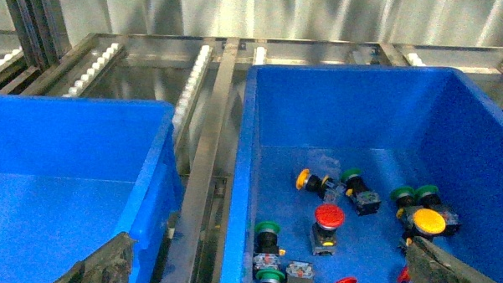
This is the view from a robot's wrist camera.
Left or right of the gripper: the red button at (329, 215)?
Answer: Right.
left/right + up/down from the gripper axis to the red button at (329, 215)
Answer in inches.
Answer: 4.9 inches to the right, 8.7 inches down.
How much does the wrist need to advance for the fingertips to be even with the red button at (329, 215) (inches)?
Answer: About 11.8 inches.
